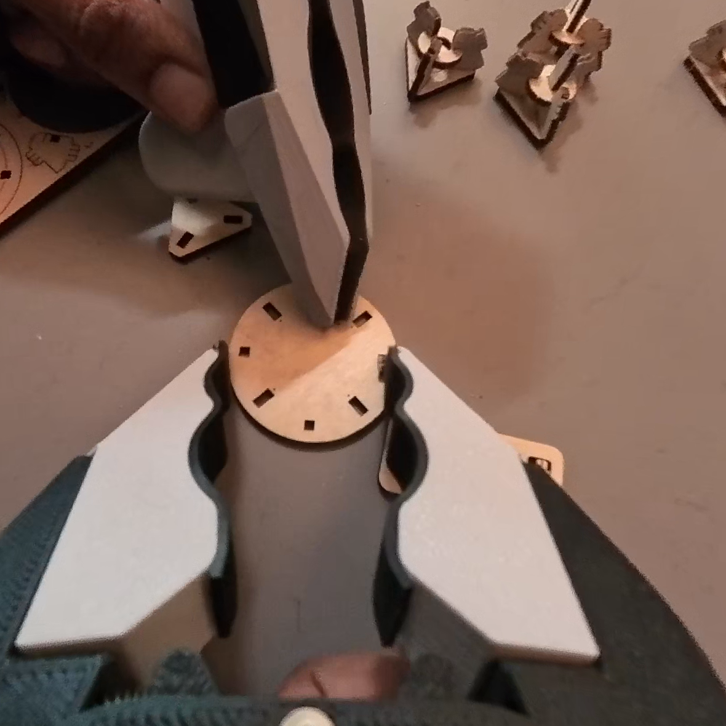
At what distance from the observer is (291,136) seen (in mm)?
121

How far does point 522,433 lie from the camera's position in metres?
0.159

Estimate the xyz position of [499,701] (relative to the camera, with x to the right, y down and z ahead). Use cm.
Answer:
(1.7, 4.4, 6.4)

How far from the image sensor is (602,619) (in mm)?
67

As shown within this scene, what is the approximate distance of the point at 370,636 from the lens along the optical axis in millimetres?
132

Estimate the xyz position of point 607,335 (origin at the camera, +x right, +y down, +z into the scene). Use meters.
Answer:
(0.079, -0.008, 0.176)

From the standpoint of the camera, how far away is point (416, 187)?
0.185 metres

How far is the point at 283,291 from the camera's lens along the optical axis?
0.161m

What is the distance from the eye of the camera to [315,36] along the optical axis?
0.143m

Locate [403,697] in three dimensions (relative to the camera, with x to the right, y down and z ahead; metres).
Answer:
(0.004, 0.038, 0.054)

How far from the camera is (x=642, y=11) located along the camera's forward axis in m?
0.230

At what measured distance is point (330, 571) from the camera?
13.6cm
